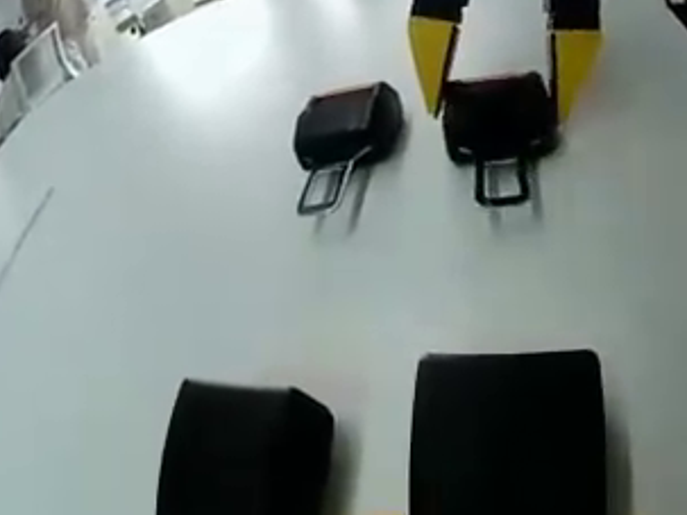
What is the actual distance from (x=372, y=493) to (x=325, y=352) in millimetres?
54

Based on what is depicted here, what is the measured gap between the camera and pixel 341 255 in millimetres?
196

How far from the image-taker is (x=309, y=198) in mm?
224

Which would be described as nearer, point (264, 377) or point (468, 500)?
point (468, 500)

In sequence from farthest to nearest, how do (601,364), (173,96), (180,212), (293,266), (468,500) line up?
1. (173,96)
2. (180,212)
3. (293,266)
4. (601,364)
5. (468,500)

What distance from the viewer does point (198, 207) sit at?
0.259 metres

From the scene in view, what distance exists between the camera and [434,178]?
8.13 inches

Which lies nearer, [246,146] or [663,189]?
[663,189]

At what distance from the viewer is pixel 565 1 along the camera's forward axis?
0.562ft

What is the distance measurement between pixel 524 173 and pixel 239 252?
13.1cm

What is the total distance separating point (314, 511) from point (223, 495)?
0.089 feet

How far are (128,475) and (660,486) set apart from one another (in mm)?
191

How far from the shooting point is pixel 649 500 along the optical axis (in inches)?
3.85

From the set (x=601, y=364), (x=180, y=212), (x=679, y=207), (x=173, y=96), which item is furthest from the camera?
(x=173, y=96)

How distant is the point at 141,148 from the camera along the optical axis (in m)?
0.348

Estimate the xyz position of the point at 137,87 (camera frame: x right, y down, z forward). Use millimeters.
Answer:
(-238, -182, 472)

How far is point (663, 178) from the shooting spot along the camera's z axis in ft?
0.537

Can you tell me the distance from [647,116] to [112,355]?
282mm

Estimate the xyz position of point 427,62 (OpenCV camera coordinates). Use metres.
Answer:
(0.033, -0.088, 0.203)

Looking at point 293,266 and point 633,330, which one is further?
point 293,266

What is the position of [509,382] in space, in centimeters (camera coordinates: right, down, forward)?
(3.6, 2.8, 9.9)

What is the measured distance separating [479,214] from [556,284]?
0.046 metres

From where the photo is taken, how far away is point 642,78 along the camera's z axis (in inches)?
8.27
